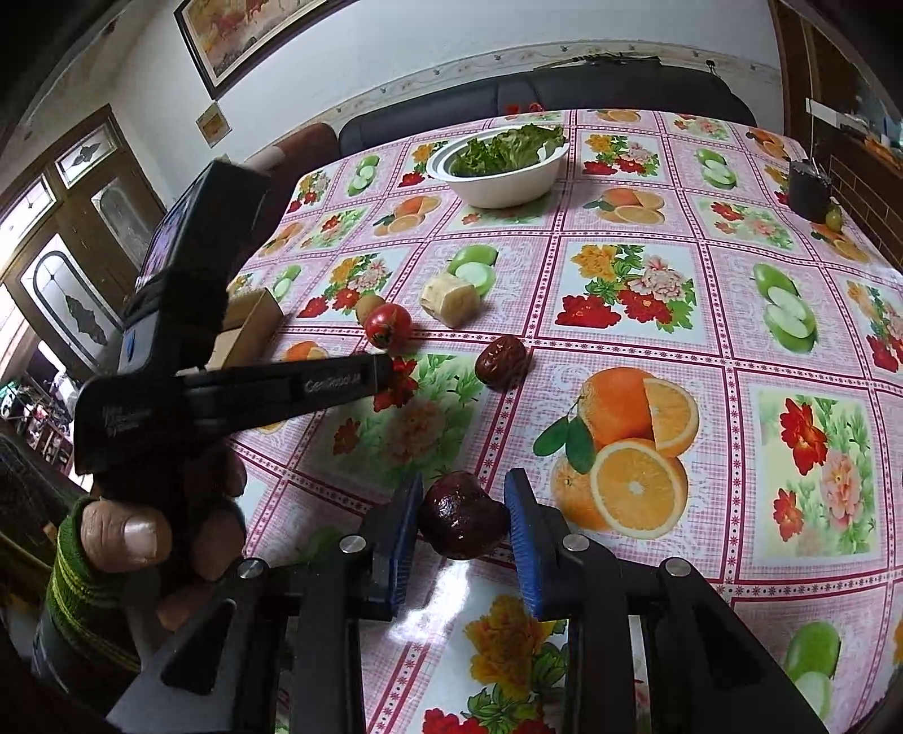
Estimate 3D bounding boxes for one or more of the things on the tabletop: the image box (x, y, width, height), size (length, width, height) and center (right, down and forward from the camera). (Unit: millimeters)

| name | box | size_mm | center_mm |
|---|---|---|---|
| small brown fruit | [475, 335, 53, 55] | [29, 20, 15] | [28, -1, 189] |

